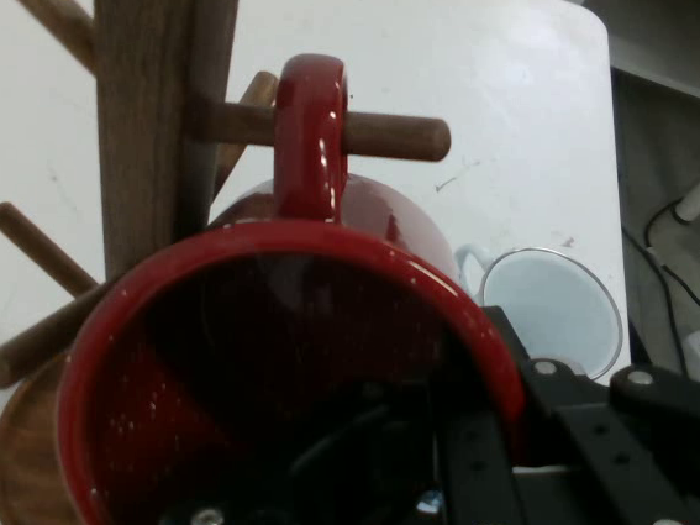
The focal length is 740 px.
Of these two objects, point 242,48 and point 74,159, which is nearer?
point 74,159

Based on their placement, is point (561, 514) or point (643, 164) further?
point (643, 164)

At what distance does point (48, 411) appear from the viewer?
0.365 metres

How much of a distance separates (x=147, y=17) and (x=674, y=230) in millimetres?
1345

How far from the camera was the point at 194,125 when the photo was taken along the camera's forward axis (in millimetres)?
158

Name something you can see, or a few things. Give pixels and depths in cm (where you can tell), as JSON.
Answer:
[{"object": "red mug", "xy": [329, 300]}, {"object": "white mug", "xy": [550, 311], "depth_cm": 44.7}]

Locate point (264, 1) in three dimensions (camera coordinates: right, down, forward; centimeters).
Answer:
(-6.6, -20.1, 58.0)

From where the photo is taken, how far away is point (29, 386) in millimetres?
367

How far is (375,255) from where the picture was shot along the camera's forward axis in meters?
0.134

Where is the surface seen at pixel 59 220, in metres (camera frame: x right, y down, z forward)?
(-0.168, -0.024, 0.438)

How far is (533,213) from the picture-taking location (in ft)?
1.779

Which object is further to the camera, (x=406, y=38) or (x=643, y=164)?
(x=643, y=164)

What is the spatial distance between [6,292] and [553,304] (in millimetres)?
308

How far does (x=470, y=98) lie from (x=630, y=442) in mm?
501

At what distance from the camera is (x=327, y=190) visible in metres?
0.145

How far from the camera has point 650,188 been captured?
4.519ft

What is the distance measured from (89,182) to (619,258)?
36.5cm

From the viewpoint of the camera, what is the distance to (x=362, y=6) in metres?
0.608
